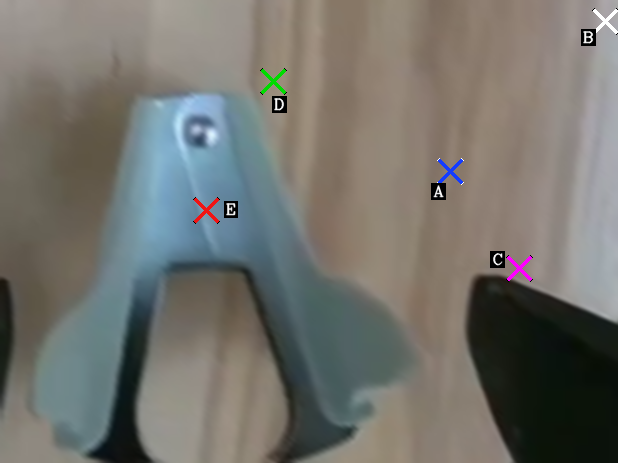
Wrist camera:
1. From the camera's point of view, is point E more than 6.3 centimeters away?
yes
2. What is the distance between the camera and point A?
roughly 13.8 centimeters
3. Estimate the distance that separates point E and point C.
roughly 6.4 centimeters
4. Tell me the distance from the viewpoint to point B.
roughly 14.1 centimeters
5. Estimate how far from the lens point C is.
roughly 14.5 centimeters
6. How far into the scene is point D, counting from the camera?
roughly 12.7 centimeters
